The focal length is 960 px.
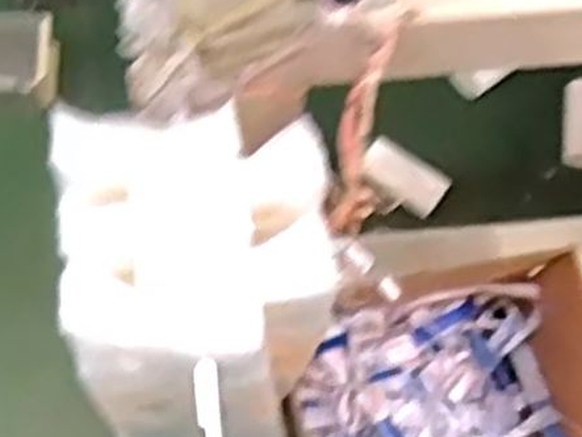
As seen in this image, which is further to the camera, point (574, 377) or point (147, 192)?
point (574, 377)

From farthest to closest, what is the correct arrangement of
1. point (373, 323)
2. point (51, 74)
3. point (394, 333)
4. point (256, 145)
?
point (51, 74) → point (394, 333) → point (373, 323) → point (256, 145)

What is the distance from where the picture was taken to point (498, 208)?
1.503m

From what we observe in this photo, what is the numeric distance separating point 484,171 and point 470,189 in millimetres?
35

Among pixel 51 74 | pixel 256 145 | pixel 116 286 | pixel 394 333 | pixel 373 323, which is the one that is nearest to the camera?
pixel 116 286

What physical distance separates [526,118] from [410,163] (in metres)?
0.191

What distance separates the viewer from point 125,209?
0.603 m

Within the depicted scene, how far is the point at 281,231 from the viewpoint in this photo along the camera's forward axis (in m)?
0.622

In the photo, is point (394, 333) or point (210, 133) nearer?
point (210, 133)

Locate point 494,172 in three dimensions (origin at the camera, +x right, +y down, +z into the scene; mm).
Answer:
(310, -70, 1495)

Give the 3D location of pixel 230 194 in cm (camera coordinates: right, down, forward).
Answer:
(-3.9, -1.5, 61.4)

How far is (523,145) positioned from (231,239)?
992 mm

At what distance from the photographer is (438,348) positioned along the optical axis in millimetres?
1208

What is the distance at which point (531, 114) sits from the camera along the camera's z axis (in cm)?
151.1

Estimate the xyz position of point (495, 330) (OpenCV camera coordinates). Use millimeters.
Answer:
(258, 141, 1235)

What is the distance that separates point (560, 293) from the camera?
1.140 metres

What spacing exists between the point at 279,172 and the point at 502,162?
3.044ft

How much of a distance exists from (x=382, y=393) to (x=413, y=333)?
97mm

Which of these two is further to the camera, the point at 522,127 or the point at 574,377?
the point at 522,127

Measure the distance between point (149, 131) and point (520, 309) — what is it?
28.47 inches

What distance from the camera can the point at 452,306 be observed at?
1.206 metres

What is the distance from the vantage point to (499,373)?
4.144 ft

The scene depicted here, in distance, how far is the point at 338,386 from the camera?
1133 millimetres
